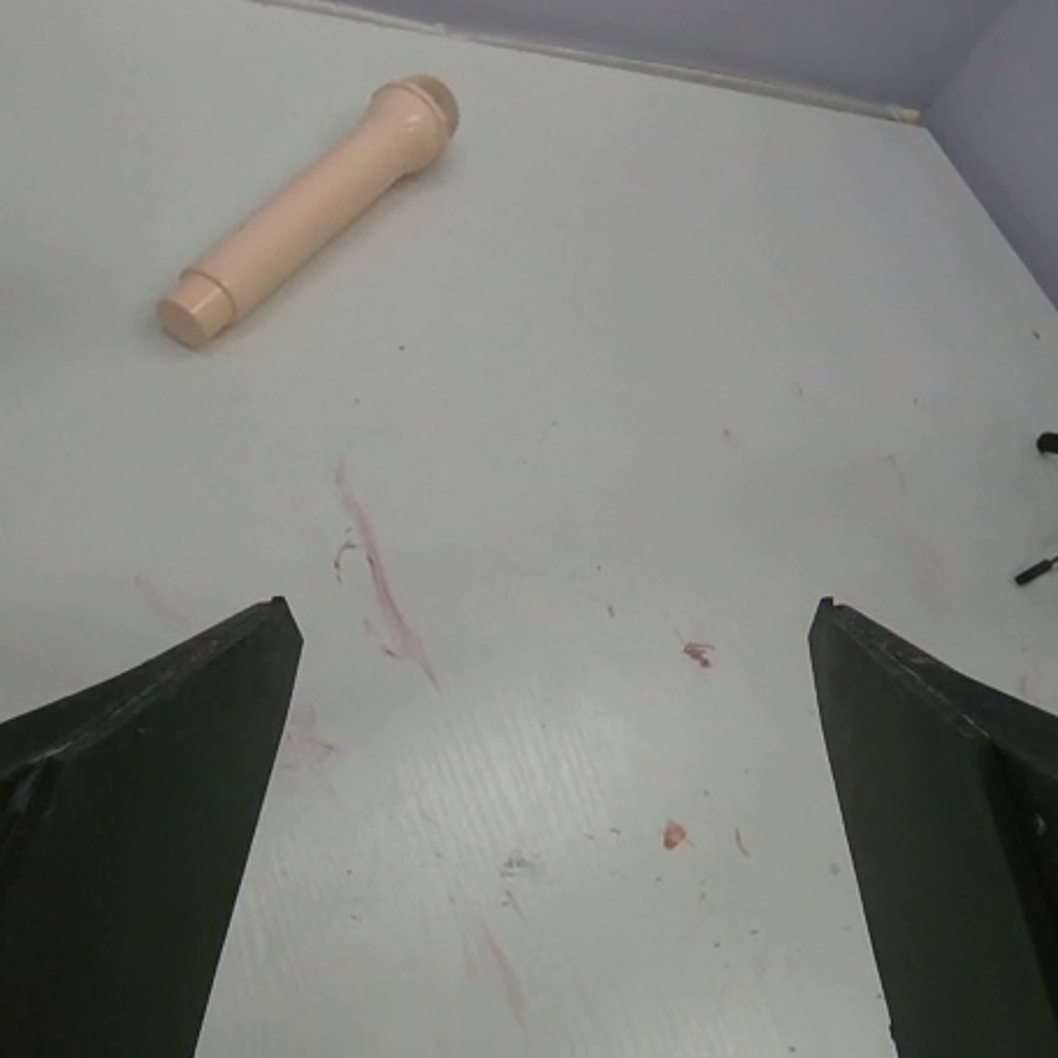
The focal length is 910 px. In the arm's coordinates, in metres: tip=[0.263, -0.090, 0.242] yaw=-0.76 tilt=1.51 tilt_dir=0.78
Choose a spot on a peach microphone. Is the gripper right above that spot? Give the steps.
Peach microphone: at (407, 128)
Going straight down, the gripper lands at: (296, 914)
Offset right in the picture ≈ -0.024 m (measured in the arm's xy plane; from this camera angle, the point appears right of the landing spot)
Offset up in the picture ≈ 0.391 m
Picture right, in the arm's axes = (cos(yaw), sin(yaw)) = (cos(-0.76), sin(-0.76)) = (0.725, -0.689)
Picture up, in the arm's axes = (-sin(yaw), cos(yaw)) = (0.689, 0.725)
Move = offset right × picture right + offset up × picture up = -0.024 × (0.725, -0.689) + 0.391 × (0.689, 0.725) = (0.252, 0.300) m
Goal = tip + move = (0.263, -0.090) + (0.252, 0.300) = (0.515, 0.210) m
Distance to move = √(0.252² + 0.300²) = 0.392 m
Lined up (within 0.02 m)? 0.392 ≥ 0.02, so no
